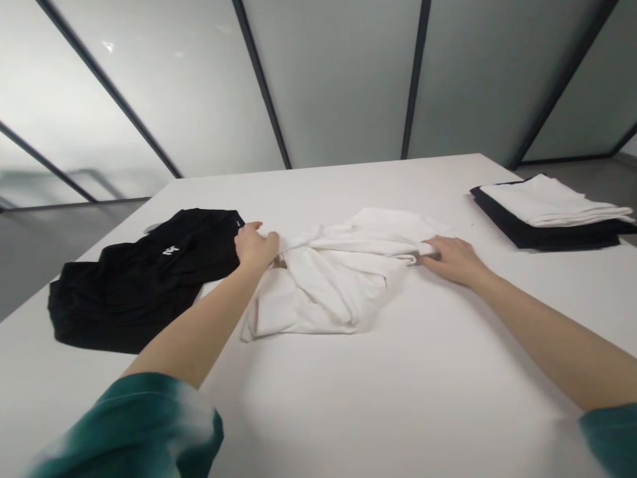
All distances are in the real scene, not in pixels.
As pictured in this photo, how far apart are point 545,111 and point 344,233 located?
2343mm

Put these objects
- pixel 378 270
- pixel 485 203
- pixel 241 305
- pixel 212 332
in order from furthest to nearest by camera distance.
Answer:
1. pixel 485 203
2. pixel 378 270
3. pixel 241 305
4. pixel 212 332

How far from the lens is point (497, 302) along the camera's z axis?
345 mm

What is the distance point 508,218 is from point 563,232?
3.65 inches

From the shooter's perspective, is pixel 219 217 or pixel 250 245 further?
pixel 219 217

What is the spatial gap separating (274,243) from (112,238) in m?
0.532

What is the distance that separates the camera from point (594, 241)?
0.450 metres

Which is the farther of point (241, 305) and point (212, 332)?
point (241, 305)

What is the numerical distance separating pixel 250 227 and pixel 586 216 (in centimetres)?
62.4

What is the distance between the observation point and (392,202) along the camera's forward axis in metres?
0.643

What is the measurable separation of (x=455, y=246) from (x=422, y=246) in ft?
0.188

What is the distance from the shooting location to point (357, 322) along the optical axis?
14.36 inches

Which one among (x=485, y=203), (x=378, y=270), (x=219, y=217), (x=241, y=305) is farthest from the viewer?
(x=219, y=217)

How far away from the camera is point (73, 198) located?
262.8cm

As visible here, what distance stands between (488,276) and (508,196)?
0.307m

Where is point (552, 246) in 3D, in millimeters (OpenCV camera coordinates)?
(469, 21, 462)

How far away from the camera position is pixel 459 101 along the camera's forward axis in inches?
62.77

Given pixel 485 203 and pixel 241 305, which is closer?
pixel 241 305

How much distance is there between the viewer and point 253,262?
415 mm

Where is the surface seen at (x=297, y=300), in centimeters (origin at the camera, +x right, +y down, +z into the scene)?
(-3.6, 13.6, 40.8)

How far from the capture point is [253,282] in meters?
0.402

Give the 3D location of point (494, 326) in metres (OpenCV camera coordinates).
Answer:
(0.264, 0.173, 0.358)

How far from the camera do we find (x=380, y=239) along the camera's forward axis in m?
0.495
